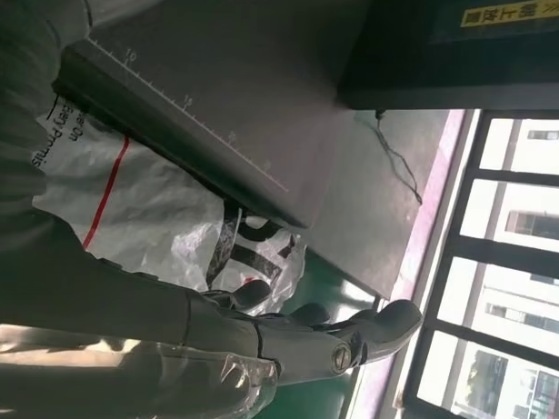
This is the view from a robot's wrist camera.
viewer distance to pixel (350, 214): 54.9cm
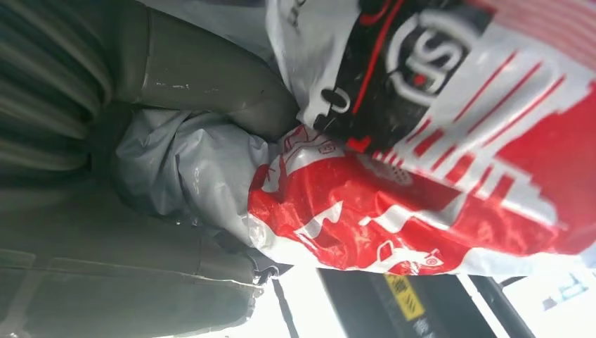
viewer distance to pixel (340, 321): 32.8cm
